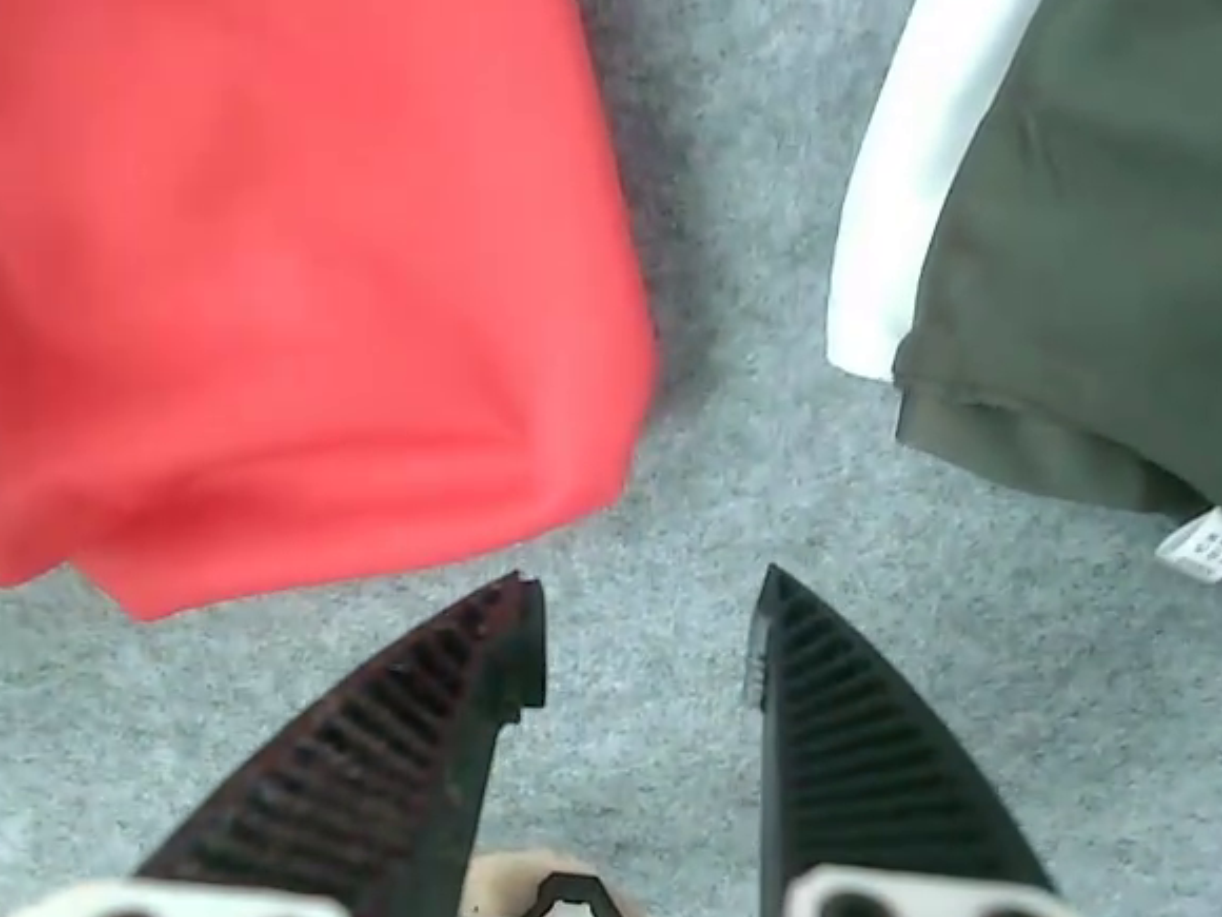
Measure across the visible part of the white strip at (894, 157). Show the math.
Actual size ≈ 1.7 cm
Edges: (862, 144), (952, 180)
Size in the image = √((952 - 862)² + (180 - 144)²) = 97 px
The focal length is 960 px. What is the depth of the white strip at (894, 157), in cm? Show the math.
Distance from the camera = focal length × actual size / size in the image = 960 × 1.7 / 97 = 16.8 cm
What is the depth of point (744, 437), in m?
0.21
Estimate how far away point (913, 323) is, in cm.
16.3
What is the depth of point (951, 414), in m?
0.16
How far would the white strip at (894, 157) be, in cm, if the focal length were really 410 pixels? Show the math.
Distance from the camera = focal length × actual size / size in the image = 410 × 1.7 / 97 = 7.2 cm
